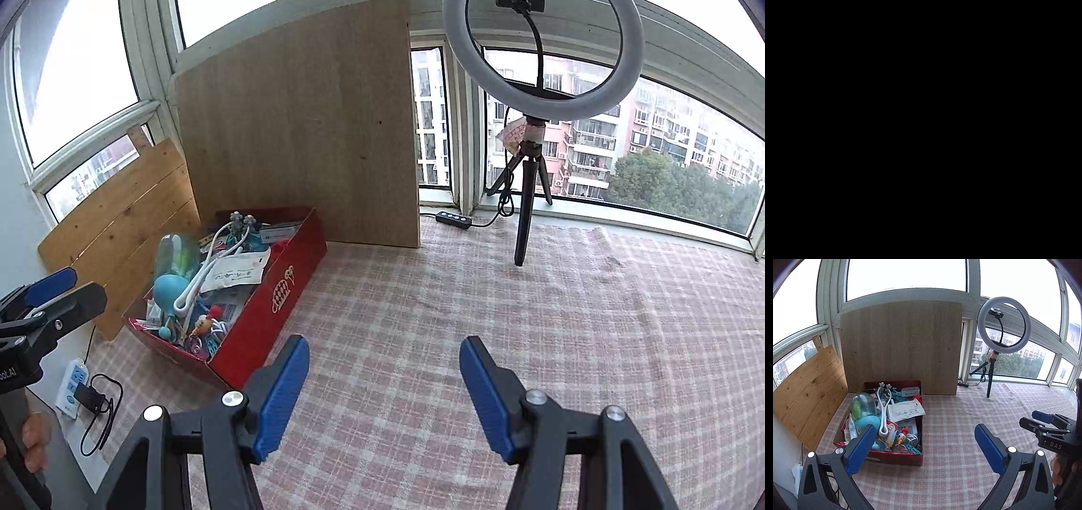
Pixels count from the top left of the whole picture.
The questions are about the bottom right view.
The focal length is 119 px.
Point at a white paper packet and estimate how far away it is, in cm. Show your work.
Pixel: (906, 410)
Edges: (888, 414), (922, 406)
Span in the image = sqrt((922 - 888)**2 + (414 - 406)**2) = 35 px
Actual span ~ 9.7 cm
Distance = focal length * actual span / span in the image = 119 * 9.7 / 35 = 33.0 cm
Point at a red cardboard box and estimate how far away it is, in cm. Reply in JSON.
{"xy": [896, 459], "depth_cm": 25.0}
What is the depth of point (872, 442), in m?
0.10
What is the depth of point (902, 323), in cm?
40.9
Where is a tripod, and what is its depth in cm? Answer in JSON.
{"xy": [1003, 325], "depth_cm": 41.0}
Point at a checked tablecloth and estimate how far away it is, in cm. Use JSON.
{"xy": [952, 429], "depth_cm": 39.0}
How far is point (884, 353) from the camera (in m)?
0.46
